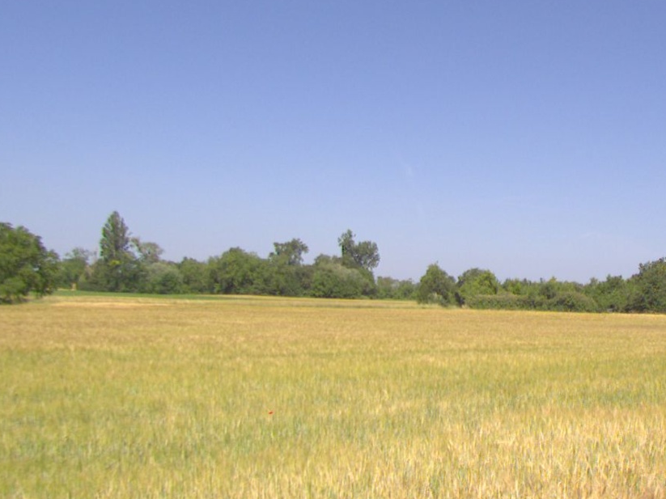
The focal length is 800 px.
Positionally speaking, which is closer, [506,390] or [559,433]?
[559,433]

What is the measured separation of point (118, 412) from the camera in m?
12.0

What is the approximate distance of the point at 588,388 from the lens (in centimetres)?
1546

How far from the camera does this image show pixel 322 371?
1720 cm

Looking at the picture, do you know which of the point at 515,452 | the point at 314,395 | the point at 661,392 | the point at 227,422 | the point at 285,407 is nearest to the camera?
the point at 515,452

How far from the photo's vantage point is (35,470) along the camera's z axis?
801 centimetres

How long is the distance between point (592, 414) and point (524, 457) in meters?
3.97

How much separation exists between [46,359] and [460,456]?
1402 centimetres

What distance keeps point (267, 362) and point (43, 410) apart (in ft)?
26.4

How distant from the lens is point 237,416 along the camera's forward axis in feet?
37.5

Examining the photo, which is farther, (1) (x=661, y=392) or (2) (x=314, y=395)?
(1) (x=661, y=392)

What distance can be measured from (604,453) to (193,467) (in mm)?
4279

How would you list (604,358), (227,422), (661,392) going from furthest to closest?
(604,358)
(661,392)
(227,422)

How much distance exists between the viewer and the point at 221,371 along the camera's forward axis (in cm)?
1697

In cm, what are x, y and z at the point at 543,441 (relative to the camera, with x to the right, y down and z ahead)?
(262, 230, 961)

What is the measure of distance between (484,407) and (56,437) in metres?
6.58

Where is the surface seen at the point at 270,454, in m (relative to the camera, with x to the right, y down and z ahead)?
(-0.61, 1.97, 8.10)

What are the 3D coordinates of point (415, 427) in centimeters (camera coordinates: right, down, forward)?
(115, 237, 1097)

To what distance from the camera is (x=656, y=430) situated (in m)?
10.1

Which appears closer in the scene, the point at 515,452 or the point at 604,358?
the point at 515,452

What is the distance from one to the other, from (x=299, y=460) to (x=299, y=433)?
247 cm

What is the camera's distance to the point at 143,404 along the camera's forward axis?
1249cm

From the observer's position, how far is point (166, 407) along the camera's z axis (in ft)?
41.3
